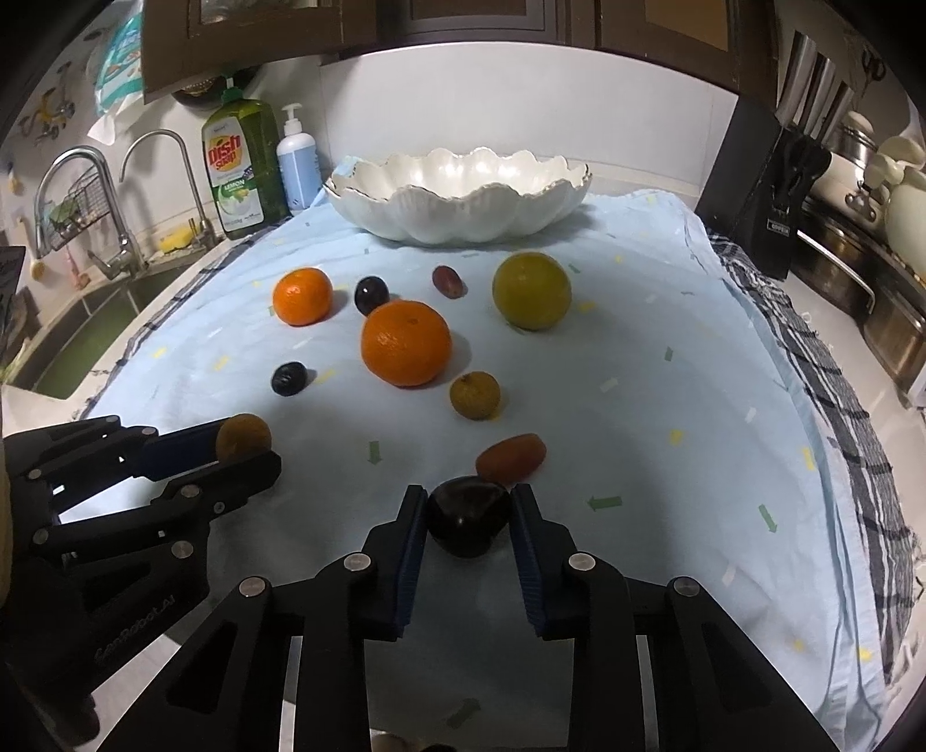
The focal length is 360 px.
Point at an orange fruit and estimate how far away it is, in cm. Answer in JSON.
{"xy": [406, 343], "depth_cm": 16.7}
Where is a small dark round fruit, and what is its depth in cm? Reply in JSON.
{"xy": [371, 293], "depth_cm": 22.5}
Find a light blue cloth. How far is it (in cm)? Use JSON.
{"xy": [660, 398], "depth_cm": 17.3}
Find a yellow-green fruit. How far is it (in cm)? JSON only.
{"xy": [532, 291], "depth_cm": 19.4}
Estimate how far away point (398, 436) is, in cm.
16.2
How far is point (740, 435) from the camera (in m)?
0.152
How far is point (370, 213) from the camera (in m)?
0.267
